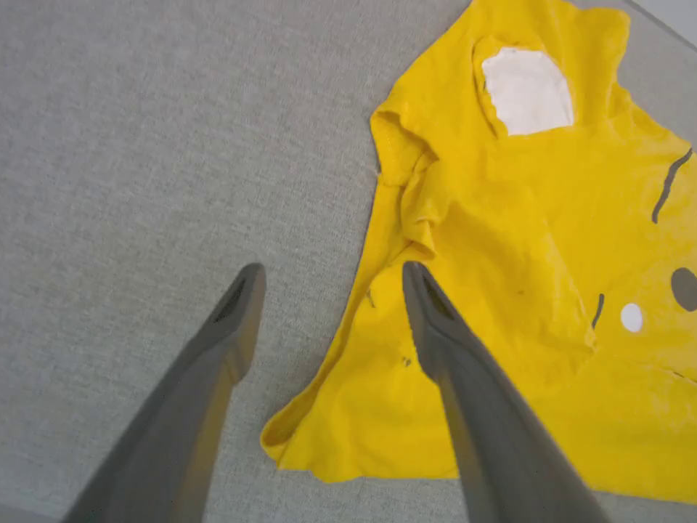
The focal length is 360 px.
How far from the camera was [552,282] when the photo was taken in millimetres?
182

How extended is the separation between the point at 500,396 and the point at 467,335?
0.016 metres

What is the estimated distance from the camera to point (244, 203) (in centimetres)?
16.7

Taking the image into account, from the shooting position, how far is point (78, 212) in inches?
5.69

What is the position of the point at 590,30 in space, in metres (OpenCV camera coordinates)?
(0.178, -0.170, 0.259)

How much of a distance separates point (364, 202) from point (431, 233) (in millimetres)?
37

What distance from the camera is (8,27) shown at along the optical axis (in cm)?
14.5

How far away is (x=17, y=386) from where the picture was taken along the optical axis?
133mm

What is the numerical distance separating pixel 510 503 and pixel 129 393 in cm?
15.2

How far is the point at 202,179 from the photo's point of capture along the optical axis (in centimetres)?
16.2

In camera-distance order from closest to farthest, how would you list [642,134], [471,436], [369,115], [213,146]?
[471,436] → [213,146] → [369,115] → [642,134]

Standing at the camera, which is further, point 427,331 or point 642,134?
point 642,134

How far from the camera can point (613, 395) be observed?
0.211m

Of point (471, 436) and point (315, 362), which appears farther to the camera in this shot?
point (315, 362)

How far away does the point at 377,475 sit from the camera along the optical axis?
0.539 feet

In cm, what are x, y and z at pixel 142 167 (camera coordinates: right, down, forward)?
(-9.5, -4.4, 15.4)

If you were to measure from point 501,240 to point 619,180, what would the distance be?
13.0cm

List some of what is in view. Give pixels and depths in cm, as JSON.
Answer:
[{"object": "garment", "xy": [547, 291], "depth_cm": 18.2}]
